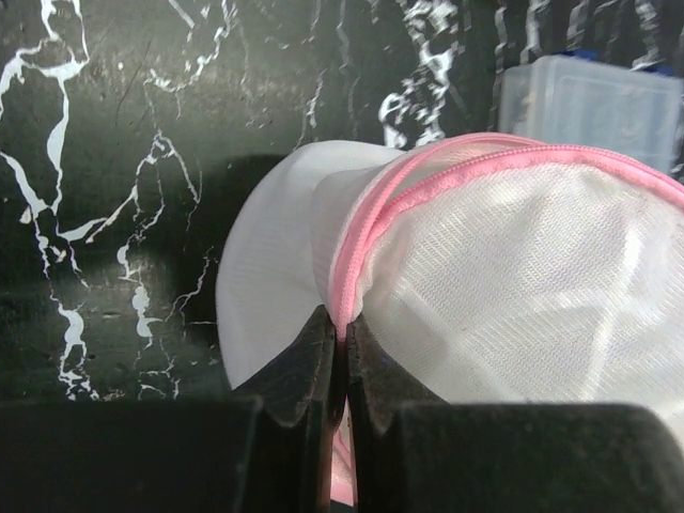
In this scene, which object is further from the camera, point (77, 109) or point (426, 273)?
point (77, 109)

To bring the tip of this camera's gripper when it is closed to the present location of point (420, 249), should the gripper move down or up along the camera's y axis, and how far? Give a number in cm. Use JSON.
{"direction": "up", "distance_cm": 2.1}

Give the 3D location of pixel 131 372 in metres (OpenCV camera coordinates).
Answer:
(-0.115, 0.064, 0.253)

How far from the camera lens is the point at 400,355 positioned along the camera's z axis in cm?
12.2

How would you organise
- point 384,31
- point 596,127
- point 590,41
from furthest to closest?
1. point 590,41
2. point 596,127
3. point 384,31

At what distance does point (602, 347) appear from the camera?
12.3 cm

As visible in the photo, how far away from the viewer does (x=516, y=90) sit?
0.349m

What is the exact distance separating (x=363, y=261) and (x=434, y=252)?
18 millimetres

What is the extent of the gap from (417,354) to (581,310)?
1.78 inches

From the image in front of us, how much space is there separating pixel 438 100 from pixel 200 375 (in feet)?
0.795

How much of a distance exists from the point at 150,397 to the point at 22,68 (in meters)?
0.175

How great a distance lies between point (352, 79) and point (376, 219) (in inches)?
7.84

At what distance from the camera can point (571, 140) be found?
1.142ft

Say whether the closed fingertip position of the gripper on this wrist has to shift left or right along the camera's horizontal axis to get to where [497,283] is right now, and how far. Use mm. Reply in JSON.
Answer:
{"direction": "right", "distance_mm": 41}

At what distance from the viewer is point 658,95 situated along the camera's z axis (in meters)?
0.397

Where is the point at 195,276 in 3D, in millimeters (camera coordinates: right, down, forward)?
(-83, 11, 261)

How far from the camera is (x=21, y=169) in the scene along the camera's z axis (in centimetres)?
21.0

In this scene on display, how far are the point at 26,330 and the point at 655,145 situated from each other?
1.639 feet

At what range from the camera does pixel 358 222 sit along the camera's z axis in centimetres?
11.6

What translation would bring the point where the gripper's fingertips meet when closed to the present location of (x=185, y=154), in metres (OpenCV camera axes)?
(-0.082, -0.073, 0.096)

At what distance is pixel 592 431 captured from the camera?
1.26 inches

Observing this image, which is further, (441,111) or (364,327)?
(441,111)

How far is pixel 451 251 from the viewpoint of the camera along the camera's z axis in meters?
0.117

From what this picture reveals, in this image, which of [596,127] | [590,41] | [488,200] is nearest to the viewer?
[488,200]

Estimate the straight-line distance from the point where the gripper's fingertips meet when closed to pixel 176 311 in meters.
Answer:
0.144

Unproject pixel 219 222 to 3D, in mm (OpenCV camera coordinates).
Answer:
(-69, -19, 262)

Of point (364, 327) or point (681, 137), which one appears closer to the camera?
point (364, 327)
